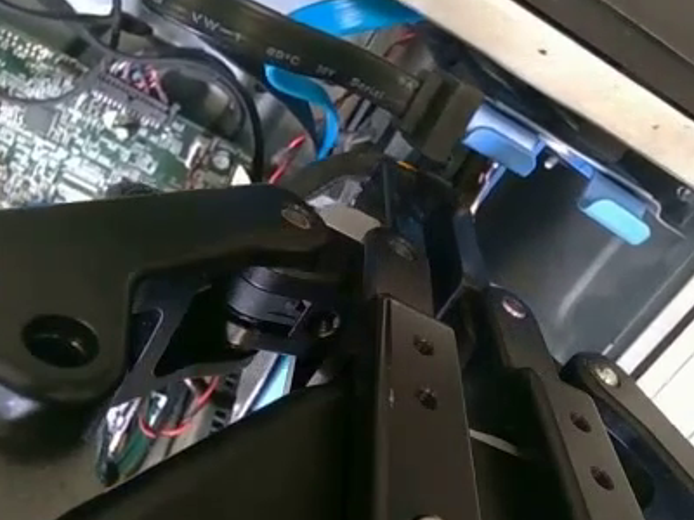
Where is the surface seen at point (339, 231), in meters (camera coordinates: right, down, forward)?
(-0.001, -0.005, 0.121)

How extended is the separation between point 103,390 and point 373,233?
0.200ft

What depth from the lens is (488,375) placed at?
0.112 meters

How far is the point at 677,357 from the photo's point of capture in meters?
0.356

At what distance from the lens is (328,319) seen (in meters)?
0.114

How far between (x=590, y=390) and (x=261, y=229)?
0.059 meters

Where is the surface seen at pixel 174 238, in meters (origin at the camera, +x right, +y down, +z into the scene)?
(-0.023, -0.003, 0.095)

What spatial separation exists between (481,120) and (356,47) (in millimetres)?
40

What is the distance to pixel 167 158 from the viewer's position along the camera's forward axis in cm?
29.2

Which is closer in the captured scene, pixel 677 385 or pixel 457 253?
pixel 457 253

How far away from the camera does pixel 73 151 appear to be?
0.961ft

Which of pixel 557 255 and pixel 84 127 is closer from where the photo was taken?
pixel 557 255

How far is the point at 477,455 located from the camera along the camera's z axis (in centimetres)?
9.0

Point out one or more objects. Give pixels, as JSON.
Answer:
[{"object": "blue cable", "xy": [342, 21]}]

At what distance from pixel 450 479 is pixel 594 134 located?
95 millimetres

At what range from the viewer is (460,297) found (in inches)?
5.17

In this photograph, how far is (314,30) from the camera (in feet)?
0.342

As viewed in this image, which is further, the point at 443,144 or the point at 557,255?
the point at 557,255
